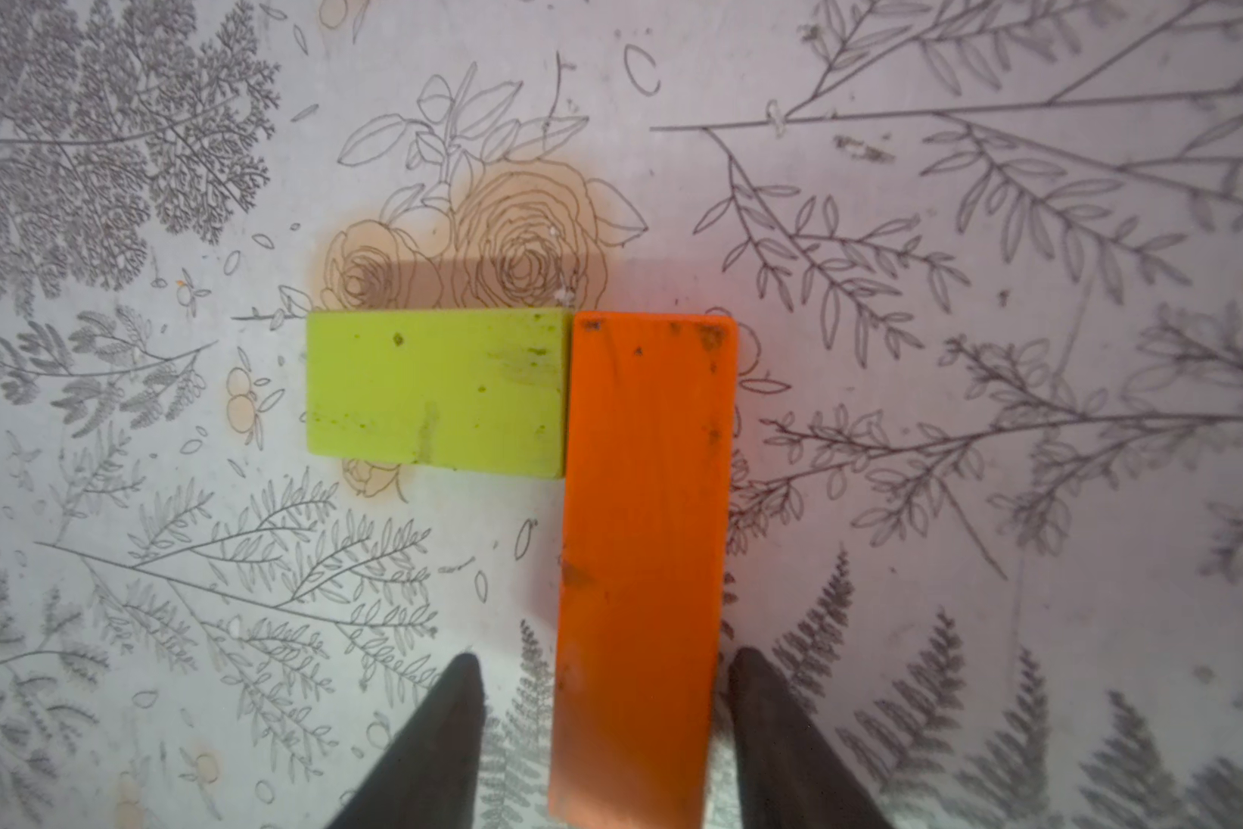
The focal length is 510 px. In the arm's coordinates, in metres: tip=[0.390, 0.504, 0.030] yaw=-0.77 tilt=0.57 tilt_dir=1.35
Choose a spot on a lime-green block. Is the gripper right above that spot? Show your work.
Lime-green block: at (438, 391)
Spot straight below the gripper: (607, 687)
Gap right in the picture ≈ -0.034 m
Gap up in the picture ≈ 0.051 m
Picture right, in the arm's axes = (cos(yaw), sin(yaw)) = (cos(-0.77), sin(-0.77)) = (0.718, -0.696)
Picture up, in the arm's axes = (-sin(yaw), cos(yaw)) = (0.696, 0.718)
Move = gap right * picture right + gap up * picture up = -0.034 * (0.718, -0.696) + 0.051 * (0.696, 0.718) = (0.011, 0.060) m
Goal = tip + move = (0.390, 0.504) + (0.011, 0.060) = (0.401, 0.564) m
Distance to move = sqrt(0.011^2 + 0.060^2) = 0.061 m
Lined up (within 0.02 m)? 0.061 >= 0.02, so no
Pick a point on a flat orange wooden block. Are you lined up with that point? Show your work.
Flat orange wooden block: at (640, 541)
Spot straight below the gripper: (607, 687)
Gap right in the picture ≈ 0.007 m
Gap up in the picture ≈ 0.027 m
Picture right, in the arm's axes = (cos(yaw), sin(yaw)) = (cos(-0.77), sin(-0.77)) = (0.718, -0.696)
Picture up, in the arm's axes = (-sin(yaw), cos(yaw)) = (0.696, 0.718)
Move = gap right * picture right + gap up * picture up = 0.007 * (0.718, -0.696) + 0.027 * (0.696, 0.718) = (0.024, 0.015) m
Goal = tip + move = (0.390, 0.504) + (0.024, 0.015) = (0.414, 0.519) m
Distance to move = sqrt(0.024^2 + 0.015^2) = 0.028 m
Lined up (within 0.02 m)? 0.028 >= 0.02, so no
